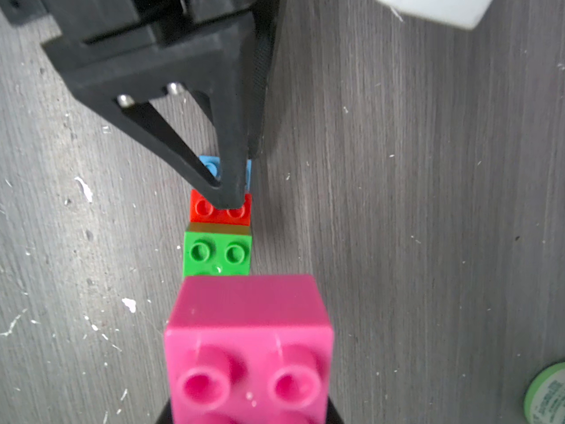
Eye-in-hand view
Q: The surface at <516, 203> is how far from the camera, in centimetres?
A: ~22.3 cm.
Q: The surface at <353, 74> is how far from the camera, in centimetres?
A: ~19.0 cm.
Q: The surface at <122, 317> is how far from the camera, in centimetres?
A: ~19.2 cm.
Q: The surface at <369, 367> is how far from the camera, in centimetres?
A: ~22.5 cm.
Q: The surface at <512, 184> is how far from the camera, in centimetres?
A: ~22.0 cm.
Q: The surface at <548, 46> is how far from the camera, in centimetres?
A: ~20.8 cm.
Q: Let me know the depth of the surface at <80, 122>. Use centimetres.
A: ~16.9 cm.
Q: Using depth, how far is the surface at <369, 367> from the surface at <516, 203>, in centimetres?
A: ~15.1 cm.
